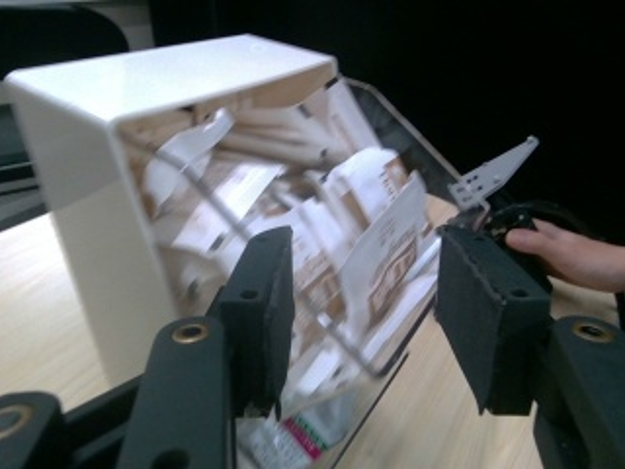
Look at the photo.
**Which one is closer to the lens, the box @ (108, 147) or the spot at (588, 305), in this image?**
the box @ (108, 147)

